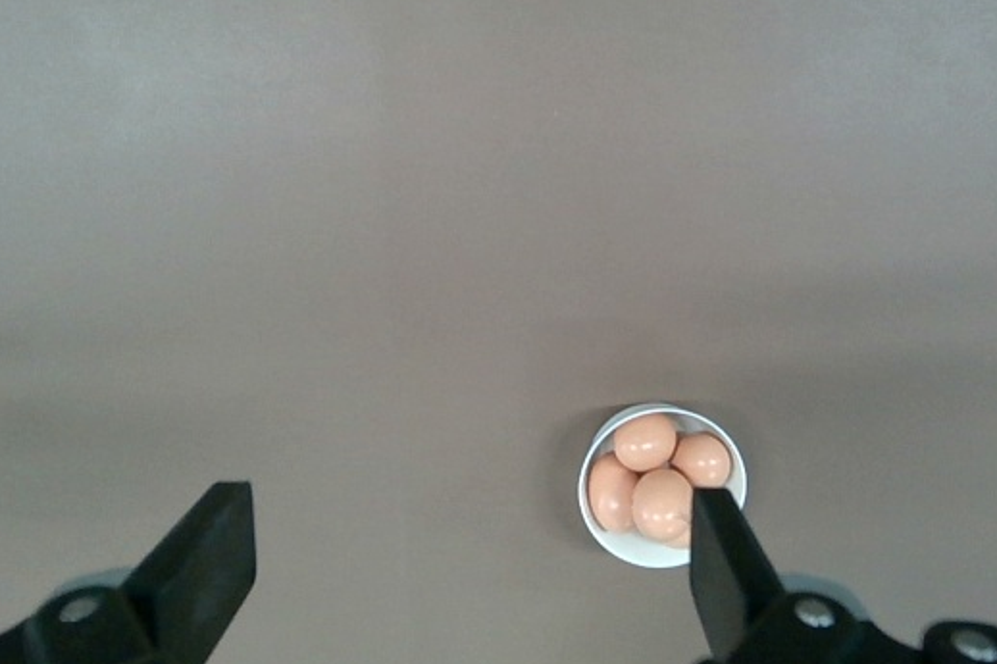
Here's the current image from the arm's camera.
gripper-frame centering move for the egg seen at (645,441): 95 millimeters to the right, 125 millimeters down.
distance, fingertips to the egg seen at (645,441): 371 millimeters.
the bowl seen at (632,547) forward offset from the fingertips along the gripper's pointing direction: 339 millimeters.
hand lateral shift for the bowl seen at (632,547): 88 millimeters to the right.
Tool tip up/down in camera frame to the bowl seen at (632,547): Down.
